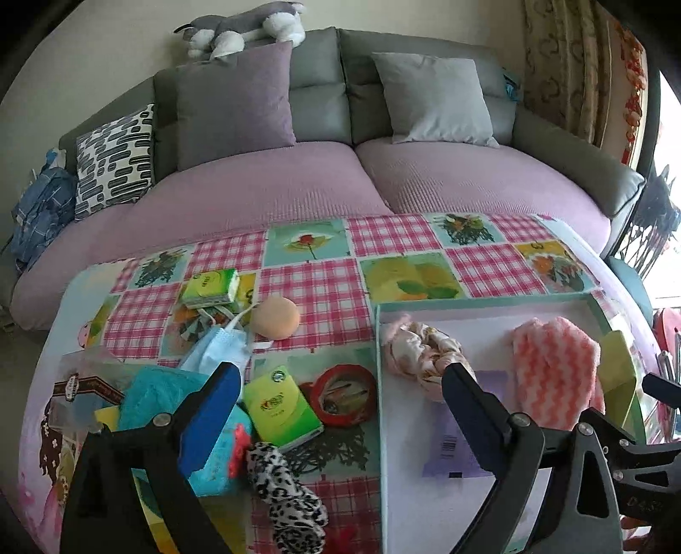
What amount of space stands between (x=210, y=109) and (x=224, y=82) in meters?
0.098

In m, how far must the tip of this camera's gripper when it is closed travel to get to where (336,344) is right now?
0.119

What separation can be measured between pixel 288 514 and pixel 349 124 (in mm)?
1007

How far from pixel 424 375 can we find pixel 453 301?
8.6 centimetres

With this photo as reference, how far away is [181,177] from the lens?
645 mm

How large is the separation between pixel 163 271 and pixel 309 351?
279 millimetres

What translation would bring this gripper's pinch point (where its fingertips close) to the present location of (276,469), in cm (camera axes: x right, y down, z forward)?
(-3.9, 7.5, 0.3)

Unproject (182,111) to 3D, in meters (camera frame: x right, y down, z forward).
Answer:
(-0.502, -0.583, 0.569)

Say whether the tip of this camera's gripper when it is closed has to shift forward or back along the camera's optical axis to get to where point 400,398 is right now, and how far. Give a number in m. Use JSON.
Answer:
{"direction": "forward", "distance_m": 0.073}

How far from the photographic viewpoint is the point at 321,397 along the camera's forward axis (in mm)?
204

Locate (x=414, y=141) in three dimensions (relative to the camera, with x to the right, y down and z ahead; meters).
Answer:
(0.234, -0.472, 0.689)

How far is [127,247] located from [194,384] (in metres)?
0.491

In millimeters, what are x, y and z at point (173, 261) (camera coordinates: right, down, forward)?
(-265, -51, 354)

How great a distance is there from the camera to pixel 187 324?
27.0cm

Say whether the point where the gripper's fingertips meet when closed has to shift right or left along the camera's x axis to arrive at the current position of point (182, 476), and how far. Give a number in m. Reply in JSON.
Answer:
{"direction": "left", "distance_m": 0.040}

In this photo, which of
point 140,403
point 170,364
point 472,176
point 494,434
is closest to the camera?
point 494,434

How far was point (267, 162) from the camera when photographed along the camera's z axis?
61.0 centimetres

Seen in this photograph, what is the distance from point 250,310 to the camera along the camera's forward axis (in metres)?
0.283

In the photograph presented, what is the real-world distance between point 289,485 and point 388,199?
0.515 m

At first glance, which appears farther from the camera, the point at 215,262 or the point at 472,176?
the point at 472,176

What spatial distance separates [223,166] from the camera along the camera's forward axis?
2.074 ft

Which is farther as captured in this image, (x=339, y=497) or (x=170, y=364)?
(x=170, y=364)

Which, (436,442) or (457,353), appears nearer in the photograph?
(436,442)

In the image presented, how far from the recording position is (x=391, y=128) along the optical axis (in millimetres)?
768

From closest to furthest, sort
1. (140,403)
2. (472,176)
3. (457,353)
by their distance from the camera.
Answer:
1. (140,403)
2. (457,353)
3. (472,176)

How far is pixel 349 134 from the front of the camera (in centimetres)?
81.5

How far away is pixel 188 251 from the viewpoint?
1.209 ft
